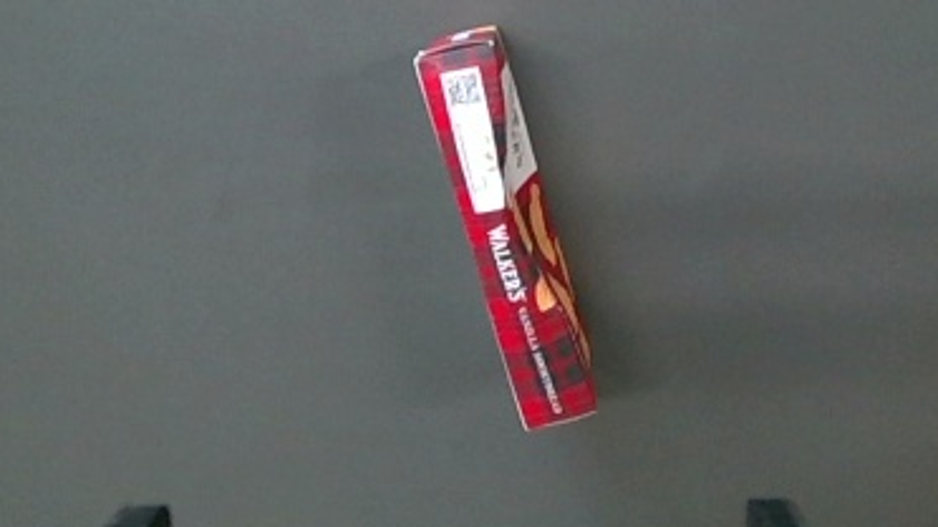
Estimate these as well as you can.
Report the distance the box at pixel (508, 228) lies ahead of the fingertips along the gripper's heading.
~33.7 cm.

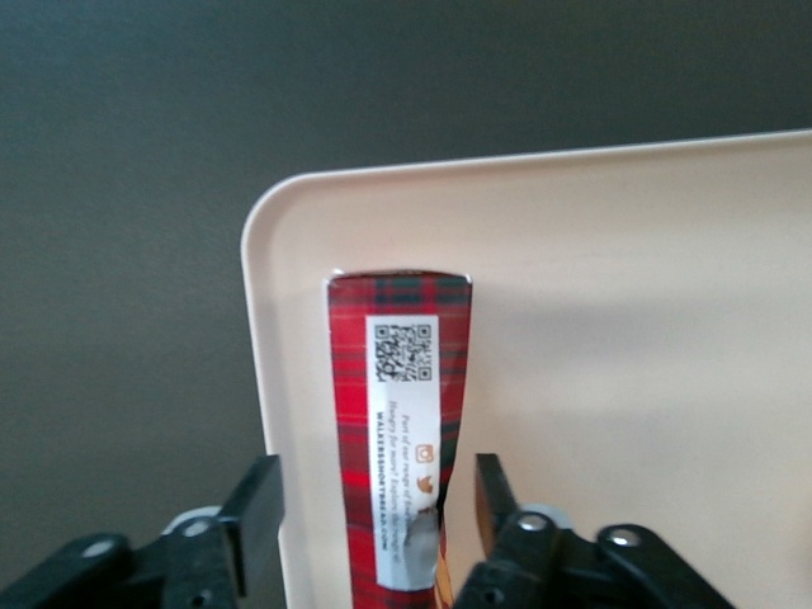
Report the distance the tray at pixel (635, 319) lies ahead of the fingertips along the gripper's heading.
~8.3 cm.

